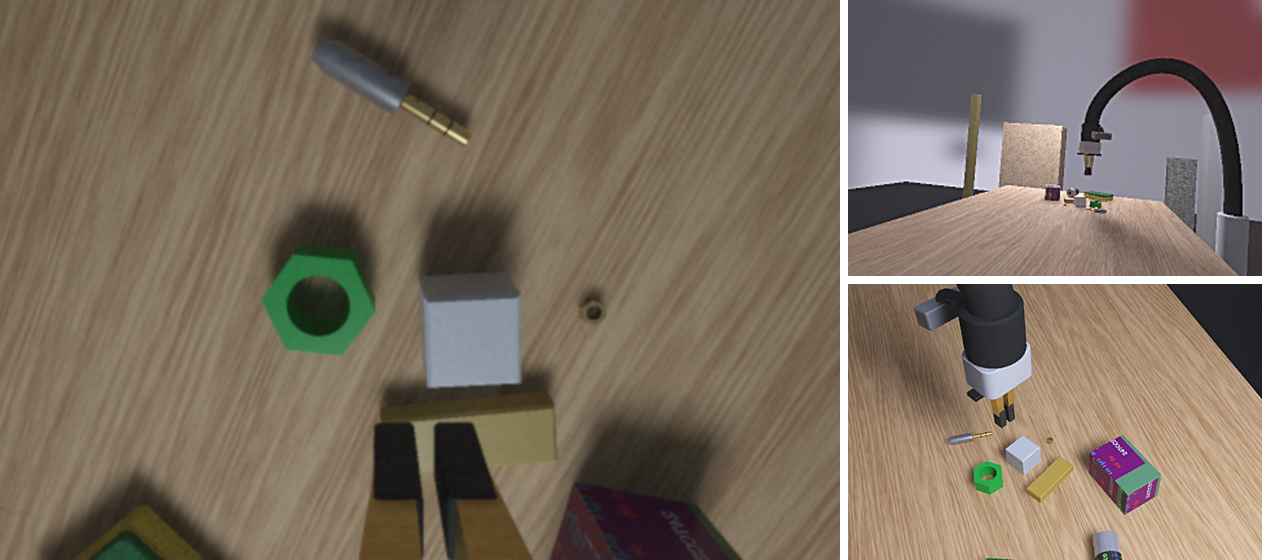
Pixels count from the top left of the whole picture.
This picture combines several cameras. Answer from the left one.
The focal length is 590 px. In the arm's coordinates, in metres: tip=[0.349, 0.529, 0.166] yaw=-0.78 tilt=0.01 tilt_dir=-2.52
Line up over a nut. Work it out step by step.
Nut: pixel (306, 327)
Spot straight below the gripper: (404, 310)
Gap right in the image ≈ -0.040 m
Gap up in the image ≈ -0.003 m
Image right, in the arm's axes = (cos(yaw), sin(yaw)) = (cos(-0.78), sin(-0.78)) = (0.711, -0.703)
Image up, in the arm's axes = (-sin(yaw), cos(yaw)) = (0.703, 0.711)
Move = gap right · image right + gap up · image up = -0.040 · (0.711, -0.703) + (-0.003) · (0.703, 0.711) = (-0.031, 0.026) m
Goal = tip + move = (0.349, 0.529) + (-0.031, 0.026) = (0.318, 0.555) m
Length of the move = √((-0.031)² + 0.026²) = 0.040 m
Lined up before moving (within 0.02 m)? 0.040 ≥ 0.02, so no
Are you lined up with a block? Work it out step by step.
Block: pixel (469, 329)
Spot straight below the gripper: (404, 310)
Gap right in the image ≈ 0.022 m
Gap up in the image ≈ 0.003 m
Image right, in the arm's axes = (cos(yaw), sin(yaw)) = (cos(-0.78), sin(-0.78)) = (0.711, -0.703)
Image up, in the arm's axes = (-sin(yaw), cos(yaw)) = (0.703, 0.711)
Move = gap right · image right + gap up · image up = 0.022 · (0.711, -0.703) + 0.003 · (0.703, 0.711) = (0.018, -0.013) m
Goal = tip + move = (0.349, 0.529) + (0.018, -0.013) = (0.367, 0.516) m
Length of the move = √(0.018² + (-0.013)²) = 0.022 m
Lined up (within 0.02 m)? 0.022 ≥ 0.02, so no
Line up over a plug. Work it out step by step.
Plug: pixel (380, 86)
Spot straight below the gripper: (404, 310)
Gap right in the image ≈ -0.009 m
Gap up in the image ≈ 0.089 m
Image right, in the arm's axes = (cos(yaw), sin(yaw)) = (cos(-0.78), sin(-0.78)) = (0.711, -0.703)
Image up, in the arm's axes = (-sin(yaw), cos(yaw)) = (0.703, 0.711)
Move = gap right · image right + gap up · image up = -0.009 · (0.711, -0.703) + 0.089 · (0.703, 0.711) = (0.056, 0.070) m
Goal = tip + move = (0.349, 0.529) + (0.056, 0.070) = (0.405, 0.599) m
Length of the move = √(0.056² + 0.070²) = 0.090 m
Lined up before moving (within 0.02 m)? 0.090 ≥ 0.02, so no
